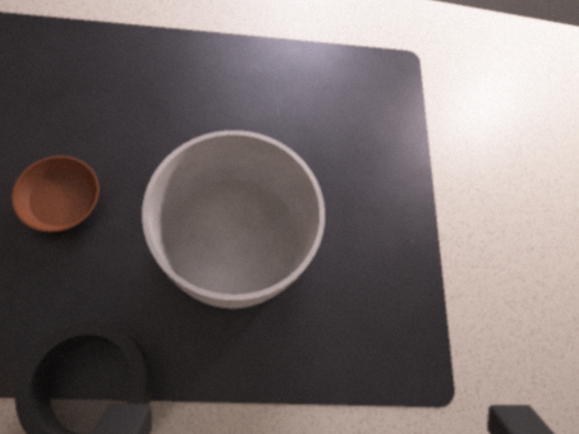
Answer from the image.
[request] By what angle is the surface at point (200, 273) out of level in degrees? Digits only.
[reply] 0
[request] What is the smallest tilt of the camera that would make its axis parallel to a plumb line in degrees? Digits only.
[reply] 21
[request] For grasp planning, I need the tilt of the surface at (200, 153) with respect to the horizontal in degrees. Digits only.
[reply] 87
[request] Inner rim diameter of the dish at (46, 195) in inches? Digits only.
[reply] 2.9
